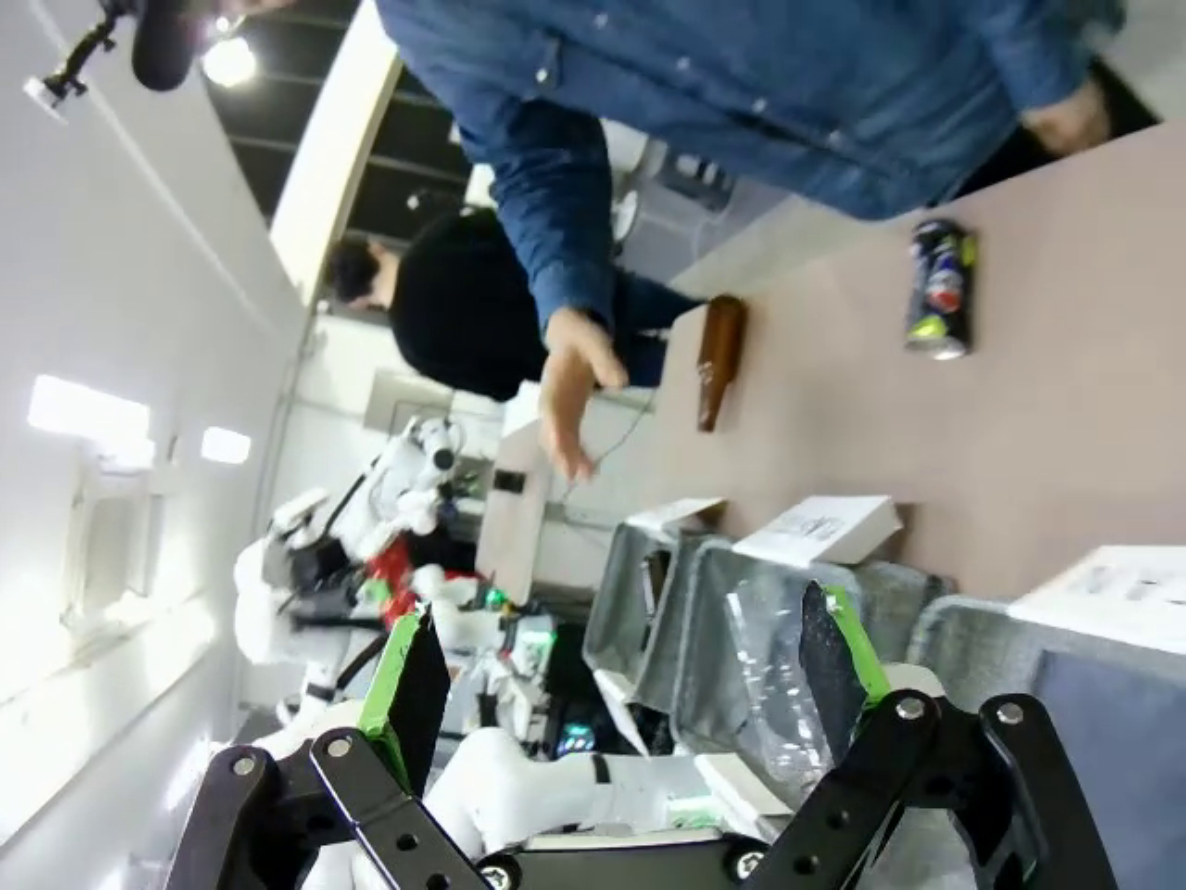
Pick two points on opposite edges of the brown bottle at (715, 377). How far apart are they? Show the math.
True span ≈ 19.3 cm
Opposite edges: (706, 431), (730, 296)
Span in pixels = √((730 − 706)² + (431 − 296)²) = 137 px
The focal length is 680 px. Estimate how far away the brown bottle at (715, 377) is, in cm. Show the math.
Distance = focal length × true span / span in pixels = 680 × 19.3 / 137 = 95.8 cm
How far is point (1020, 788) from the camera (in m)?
0.076
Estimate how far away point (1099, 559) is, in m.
0.310
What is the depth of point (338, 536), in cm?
84.2
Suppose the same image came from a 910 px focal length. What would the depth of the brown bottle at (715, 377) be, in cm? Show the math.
Distance = focal length × true span / span in pixels = 910 × 19.3 / 137 = 128.2 cm
